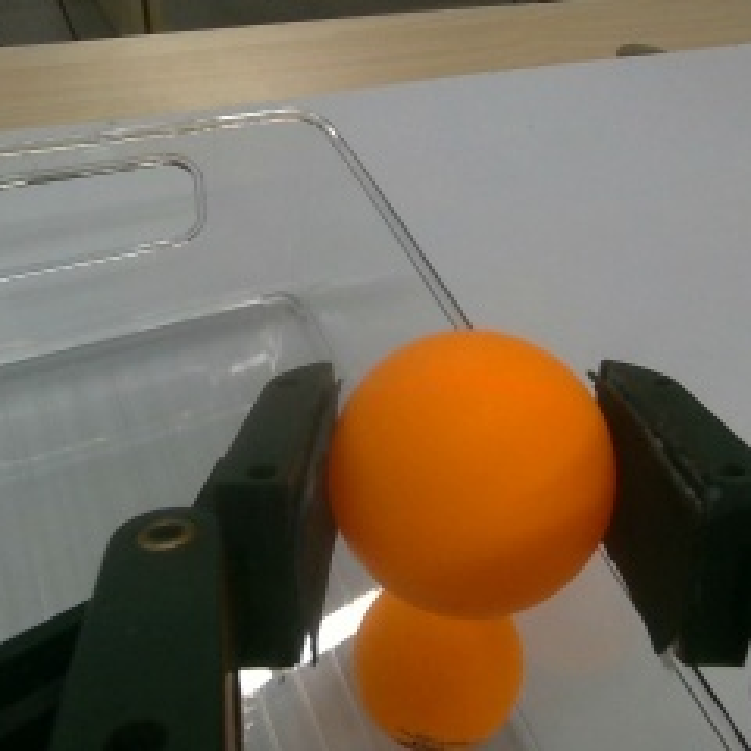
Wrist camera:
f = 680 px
Question: How wide is the orange ball located at (470,474), for grasping purposes, in mm?
Answer: Somewhere near 34 millimetres.

